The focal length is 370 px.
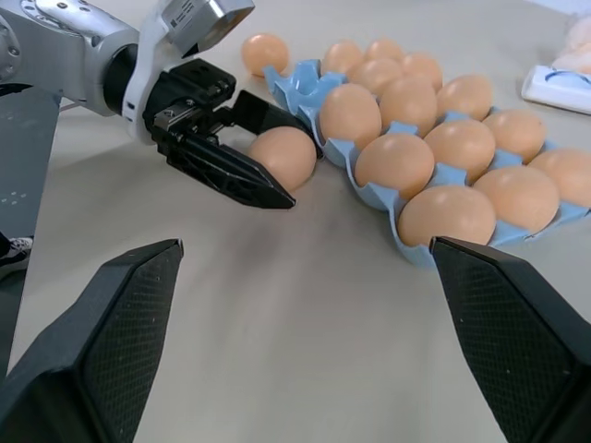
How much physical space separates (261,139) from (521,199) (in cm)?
15.4

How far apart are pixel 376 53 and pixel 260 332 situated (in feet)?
0.91

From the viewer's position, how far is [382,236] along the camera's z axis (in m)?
0.23

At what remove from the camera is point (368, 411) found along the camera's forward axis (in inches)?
6.10

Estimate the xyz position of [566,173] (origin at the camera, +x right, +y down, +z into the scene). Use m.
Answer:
(0.168, -0.028, 0.218)

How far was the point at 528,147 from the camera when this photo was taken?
0.24 m

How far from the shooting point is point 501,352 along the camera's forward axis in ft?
0.23

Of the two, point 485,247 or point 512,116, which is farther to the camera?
point 512,116

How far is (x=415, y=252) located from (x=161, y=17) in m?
0.19

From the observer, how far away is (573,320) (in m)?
0.06

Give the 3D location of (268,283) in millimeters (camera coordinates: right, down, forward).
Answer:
(-12, 35, 200)

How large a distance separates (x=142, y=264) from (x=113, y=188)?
19.7cm

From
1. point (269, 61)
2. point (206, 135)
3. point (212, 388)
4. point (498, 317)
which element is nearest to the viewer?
point (498, 317)

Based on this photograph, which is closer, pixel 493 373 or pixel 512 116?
pixel 493 373

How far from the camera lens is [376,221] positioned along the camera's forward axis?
0.24m

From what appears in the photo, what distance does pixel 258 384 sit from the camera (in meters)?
0.16

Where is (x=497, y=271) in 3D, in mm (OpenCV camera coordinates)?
(42, 11, 74)

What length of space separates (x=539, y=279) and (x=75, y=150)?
0.988 ft

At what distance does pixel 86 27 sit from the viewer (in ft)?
0.69

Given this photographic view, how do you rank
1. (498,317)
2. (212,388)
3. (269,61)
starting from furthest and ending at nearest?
(269,61) > (212,388) > (498,317)

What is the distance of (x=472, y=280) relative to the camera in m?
0.08

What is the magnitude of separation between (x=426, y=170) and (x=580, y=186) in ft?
0.31

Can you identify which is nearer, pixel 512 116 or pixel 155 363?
pixel 155 363
